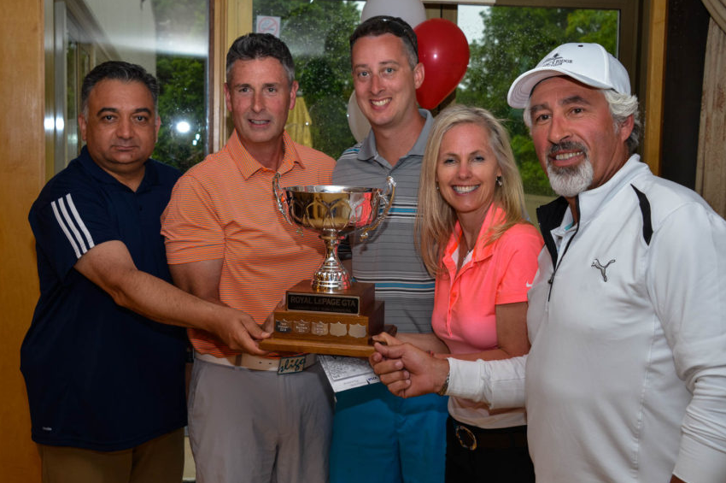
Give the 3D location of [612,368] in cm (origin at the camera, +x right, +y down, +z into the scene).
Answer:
(50, 26, 123)

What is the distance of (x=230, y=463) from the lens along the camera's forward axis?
1951 millimetres

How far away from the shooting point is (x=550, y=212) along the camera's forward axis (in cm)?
156

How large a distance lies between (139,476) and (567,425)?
5.25 ft

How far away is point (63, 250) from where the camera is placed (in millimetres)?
1964

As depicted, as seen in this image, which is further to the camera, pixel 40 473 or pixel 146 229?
pixel 40 473

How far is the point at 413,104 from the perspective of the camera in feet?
6.89

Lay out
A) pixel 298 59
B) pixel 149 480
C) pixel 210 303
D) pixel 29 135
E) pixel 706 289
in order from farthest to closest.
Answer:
pixel 298 59, pixel 29 135, pixel 149 480, pixel 210 303, pixel 706 289

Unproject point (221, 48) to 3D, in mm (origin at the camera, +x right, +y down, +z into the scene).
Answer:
(-781, -1067, 3389)

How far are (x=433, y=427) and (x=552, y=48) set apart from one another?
267cm

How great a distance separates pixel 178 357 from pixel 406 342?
0.87 m

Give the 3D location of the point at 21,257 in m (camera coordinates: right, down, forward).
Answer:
(-1.59, 0.08, 2.86)

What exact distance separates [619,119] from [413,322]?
886 mm

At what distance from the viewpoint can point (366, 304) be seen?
5.64 ft

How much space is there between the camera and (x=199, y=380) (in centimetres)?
202

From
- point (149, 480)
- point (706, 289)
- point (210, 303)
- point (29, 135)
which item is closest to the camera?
point (706, 289)

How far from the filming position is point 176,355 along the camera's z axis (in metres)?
2.17

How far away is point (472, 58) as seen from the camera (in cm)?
366

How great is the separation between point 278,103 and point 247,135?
0.49ft

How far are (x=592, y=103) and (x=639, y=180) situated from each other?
0.23 meters

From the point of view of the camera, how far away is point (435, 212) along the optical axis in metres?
1.86

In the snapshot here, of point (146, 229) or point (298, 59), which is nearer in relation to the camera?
point (146, 229)

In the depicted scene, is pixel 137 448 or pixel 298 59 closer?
pixel 137 448
